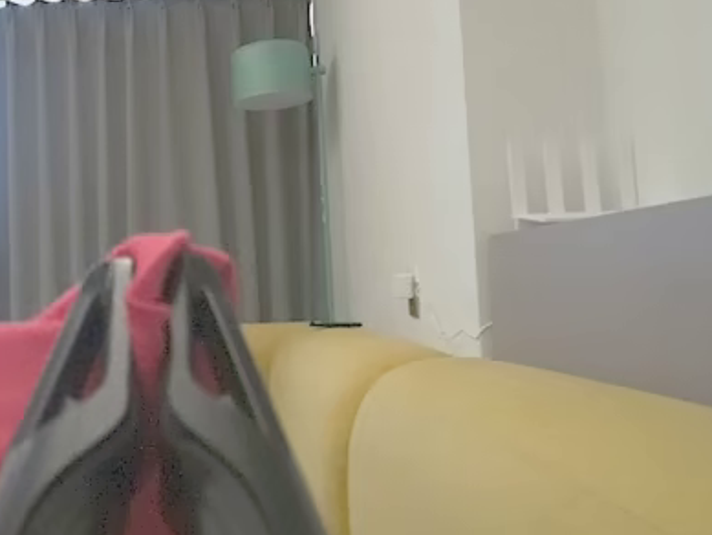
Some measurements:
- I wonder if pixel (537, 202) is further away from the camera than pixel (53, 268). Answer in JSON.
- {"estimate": false}
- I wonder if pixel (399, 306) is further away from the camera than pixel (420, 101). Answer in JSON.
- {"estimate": true}
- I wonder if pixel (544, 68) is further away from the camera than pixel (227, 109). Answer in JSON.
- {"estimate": false}
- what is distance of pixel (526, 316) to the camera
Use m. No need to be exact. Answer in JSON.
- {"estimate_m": 1.7}
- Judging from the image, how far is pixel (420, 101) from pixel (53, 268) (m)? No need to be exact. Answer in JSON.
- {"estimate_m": 1.9}
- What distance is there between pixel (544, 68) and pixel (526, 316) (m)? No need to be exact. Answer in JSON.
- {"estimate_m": 0.5}
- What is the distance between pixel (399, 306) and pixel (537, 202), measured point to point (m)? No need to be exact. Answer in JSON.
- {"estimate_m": 0.8}
